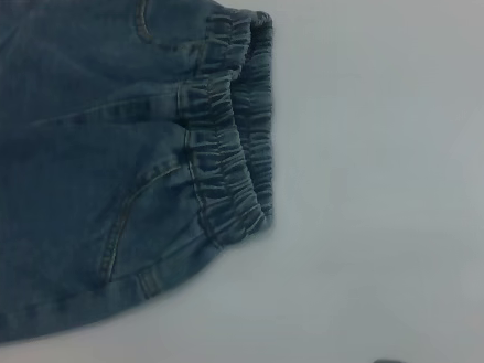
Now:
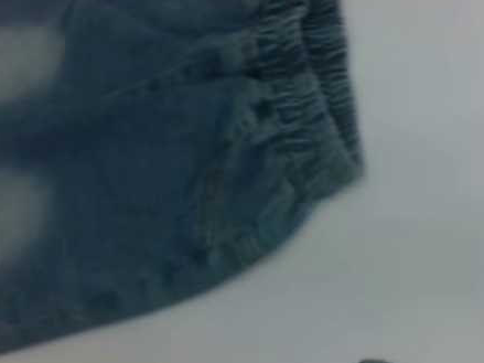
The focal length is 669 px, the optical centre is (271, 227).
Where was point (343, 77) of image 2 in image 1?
[265, 138]
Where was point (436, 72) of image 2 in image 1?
[350, 144]
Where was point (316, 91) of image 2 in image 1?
[238, 145]
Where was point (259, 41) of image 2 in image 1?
[190, 94]
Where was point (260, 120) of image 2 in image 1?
[180, 164]
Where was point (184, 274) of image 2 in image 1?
[79, 302]
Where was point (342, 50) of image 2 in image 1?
[267, 114]
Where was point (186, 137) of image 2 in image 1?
[104, 171]
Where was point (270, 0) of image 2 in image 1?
[206, 61]
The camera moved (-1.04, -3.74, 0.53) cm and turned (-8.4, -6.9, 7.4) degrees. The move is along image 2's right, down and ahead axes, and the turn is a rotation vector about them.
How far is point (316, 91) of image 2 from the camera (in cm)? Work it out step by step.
Same point in image 1: (238, 145)
Lens distortion: small
Without the rotation = (238, 145) rotated by (8.4, 6.9, -7.4) degrees = (302, 43)
Parallax in y = 43 − 91 = -48 px
Pixels from centre = 43 − 227 = -184 px
Depth = (focal length × move down − pixels from centre × move ahead) / parallax = (669 × (-3.74) − (-184) × 0.53) / (-48) = (-2502.06 − (-97.52)) / (-48) = -2404.54 / (-48) = 50.1 cm
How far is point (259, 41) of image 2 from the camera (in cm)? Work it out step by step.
Same point in image 1: (190, 94)
Lens distortion: small
Without the rotation = (190, 94) rotated by (8.4, 6.9, -7.4) degrees = (246, -3)
Parallax in y = -3 − 41 = -44 px
Pixels from centre = -3 − 227 = -230 px
Depth = (focal length × move down − pixels from centre × move ahead) / parallax = (669 × (-3.74) − (-230) × 0.53) / (-44) = (-2502.06 − (-121.9)) / (-44) = -2380.16 / (-44) = 54.1 cm
